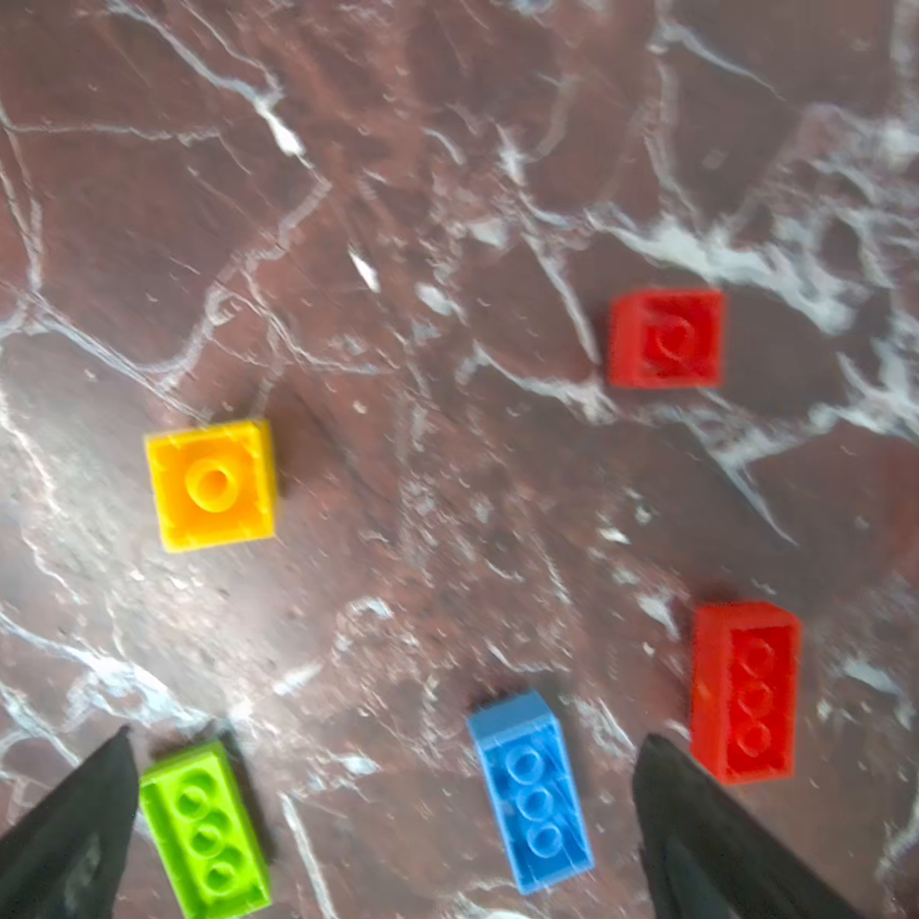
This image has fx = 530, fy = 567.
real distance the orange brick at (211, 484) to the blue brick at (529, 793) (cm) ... 16.7
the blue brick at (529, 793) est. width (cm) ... 3.4
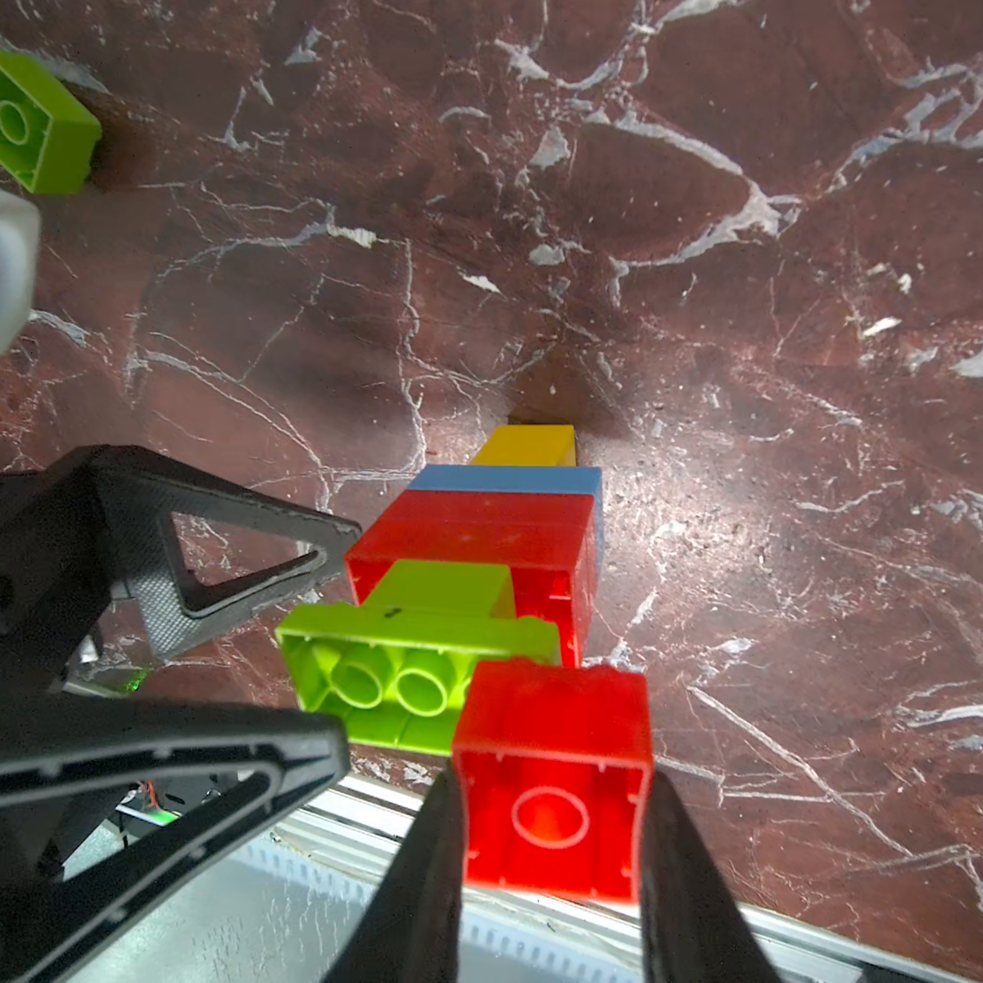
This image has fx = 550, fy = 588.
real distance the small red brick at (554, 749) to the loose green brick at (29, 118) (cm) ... 28.0
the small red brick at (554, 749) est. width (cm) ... 3.2
